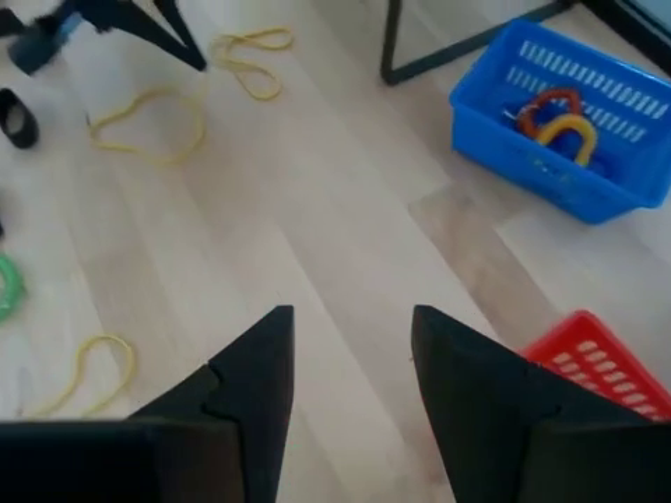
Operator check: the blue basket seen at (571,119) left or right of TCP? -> Right
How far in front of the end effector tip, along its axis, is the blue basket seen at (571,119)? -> 10.0 in
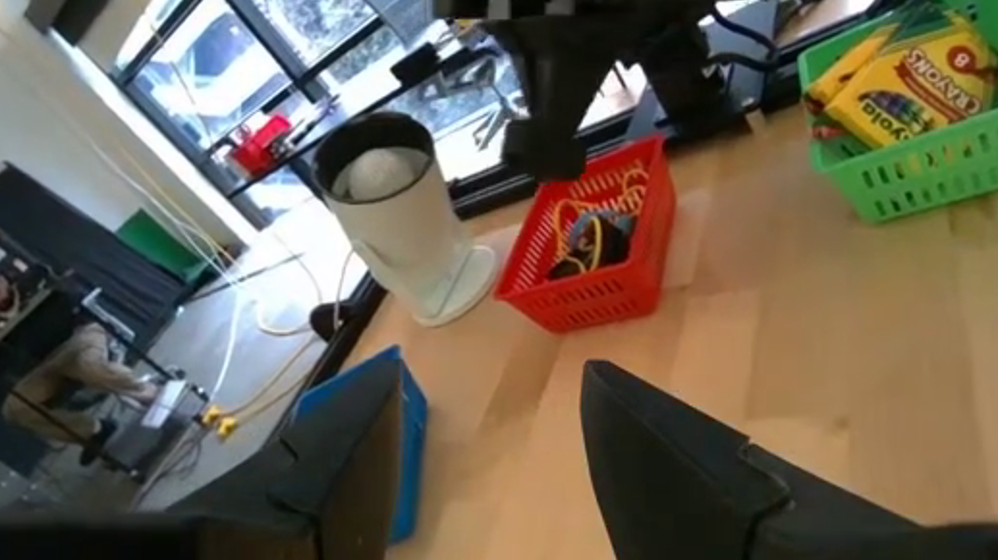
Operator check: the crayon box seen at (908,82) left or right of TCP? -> Right
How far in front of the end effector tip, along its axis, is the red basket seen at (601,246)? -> 12.6 in
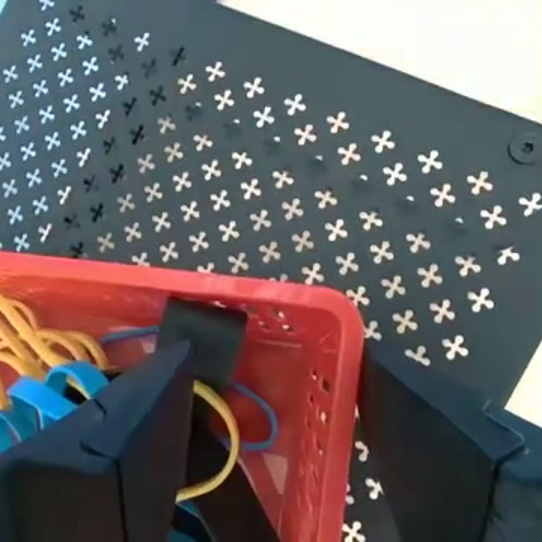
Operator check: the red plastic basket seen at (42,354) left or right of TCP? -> Left
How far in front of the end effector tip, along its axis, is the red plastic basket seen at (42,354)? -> 1.3 in
